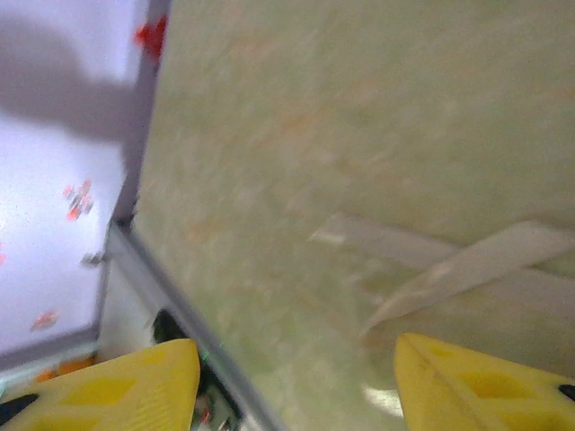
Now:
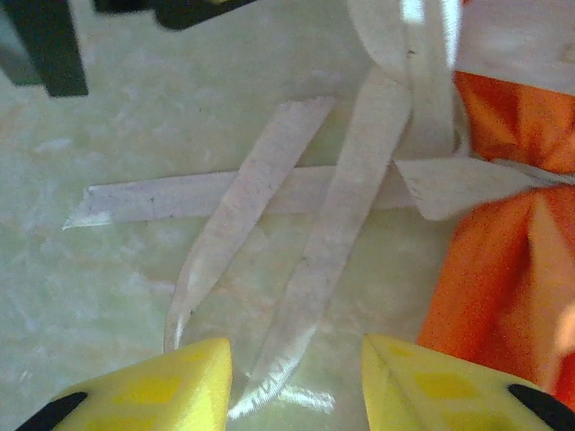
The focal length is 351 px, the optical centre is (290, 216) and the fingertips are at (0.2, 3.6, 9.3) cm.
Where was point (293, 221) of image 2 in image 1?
[493, 305]
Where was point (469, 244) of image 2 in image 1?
out of view
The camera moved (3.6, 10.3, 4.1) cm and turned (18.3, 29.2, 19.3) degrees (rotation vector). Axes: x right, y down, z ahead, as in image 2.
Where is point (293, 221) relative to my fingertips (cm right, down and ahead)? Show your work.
Same point in image 1: (493, 305)
Lens distortion: small
Without the rotation = (493, 305) rotated by (-18.3, -29.2, -19.3) degrees = (341, 370)
Shift in y = 370 - 221 = 149 px
Pixels from centre = 370 - 216 = 154 px
Depth = (focal length · move down - pixels from centre · move ahead) / shift = (351 · 10.3 - 154 · 4.1) / 149 = (3615.3 - 631.4) / 149 = 2983.9 / 149 = 20.0 cm
Right of the camera = (x - centre x) · depth / focal length = (293 - 290) · 20.0 / 351 = 0.2 cm
Down from the camera = (y - centre y) · depth / focal length = (221 - 216) · 20.0 / 351 = 0.3 cm
Offset = (right, down, depth) - fingertips = (0.2, 0.3, 20.0) - (0.2, 3.6, 9.3) = (0.0, -3.3, 10.7) cm
Is that point where the fingertips would close? no
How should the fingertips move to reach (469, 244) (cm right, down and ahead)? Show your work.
Same point in image 1: out of view, so can't triangulate
Depth by eye ≈ 13.2 cm
Right of the camera = (x - centre x) · depth / focal length = (469 - 290) · 13.2 / 351 = 6.7 cm
Down from the camera = (y - centre y) · depth / focal length = (244 - 216) · 13.2 / 351 = 1.1 cm
Offset = (right, down, depth) - fingertips = (6.7, 1.1, 13.2) - (0.2, 3.6, 9.3) = (6.5, -2.5, 3.9) cm
Is that point where the fingertips would close? no
